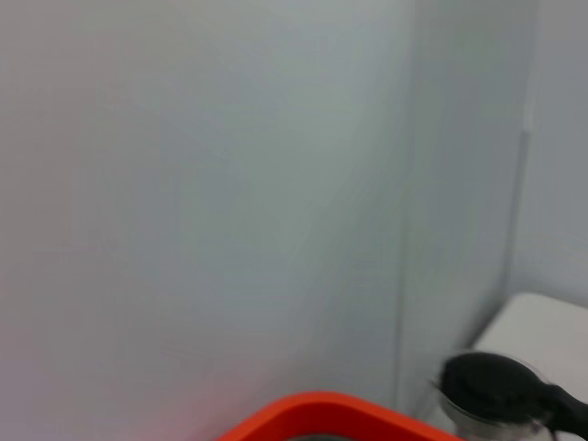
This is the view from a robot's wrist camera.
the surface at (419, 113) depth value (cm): 45.0
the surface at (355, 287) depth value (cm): 42.2
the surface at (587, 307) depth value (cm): 79.0
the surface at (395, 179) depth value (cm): 43.8
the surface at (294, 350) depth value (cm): 37.0
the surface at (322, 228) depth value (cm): 36.5
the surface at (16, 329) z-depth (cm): 21.1
